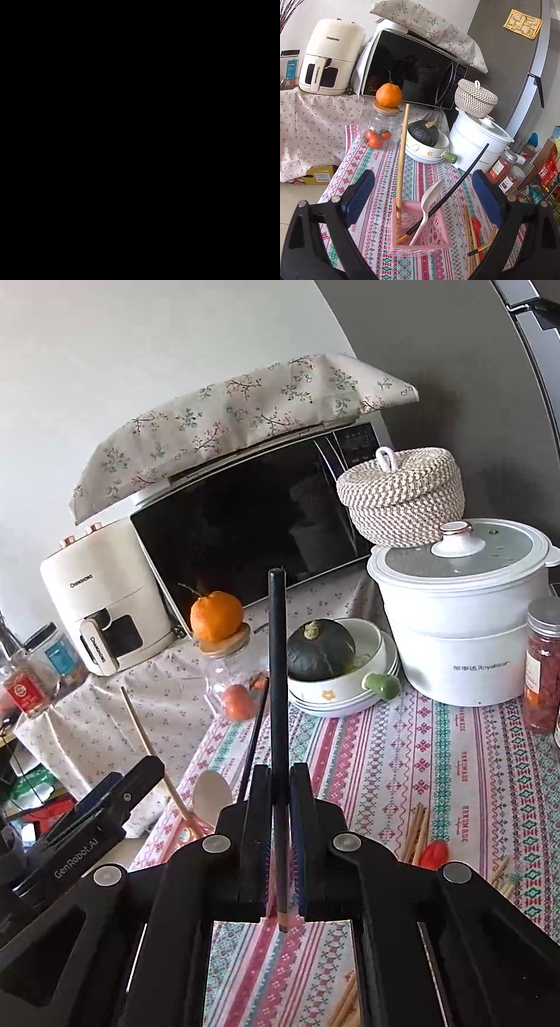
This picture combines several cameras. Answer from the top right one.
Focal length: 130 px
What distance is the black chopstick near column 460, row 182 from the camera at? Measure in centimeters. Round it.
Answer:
18
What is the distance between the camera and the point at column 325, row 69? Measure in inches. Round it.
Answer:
13
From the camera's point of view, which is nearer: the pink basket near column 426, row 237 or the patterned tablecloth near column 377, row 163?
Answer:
pink basket
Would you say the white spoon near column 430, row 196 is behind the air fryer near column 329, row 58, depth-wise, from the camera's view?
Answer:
No
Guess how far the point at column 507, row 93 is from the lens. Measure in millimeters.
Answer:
551
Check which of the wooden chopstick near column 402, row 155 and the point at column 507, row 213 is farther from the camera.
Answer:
wooden chopstick near column 402, row 155
